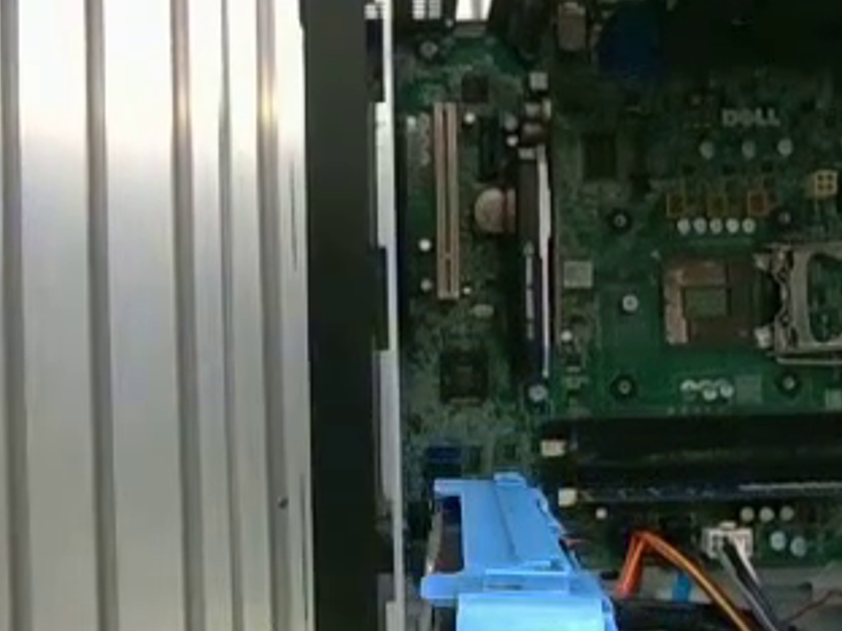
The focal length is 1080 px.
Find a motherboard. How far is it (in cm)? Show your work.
Location: (662, 289)
Edge pixels: (659, 76), (659, 529)
Apparent size = 529 - 76 = 453 px
Physical size: about 20.2 cm
Depth = focal length * physical size / apparent size = 1080 * 20.2 / 453 = 48.2 cm
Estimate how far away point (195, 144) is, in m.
0.497
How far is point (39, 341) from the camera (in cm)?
49.2
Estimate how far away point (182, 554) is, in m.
0.490
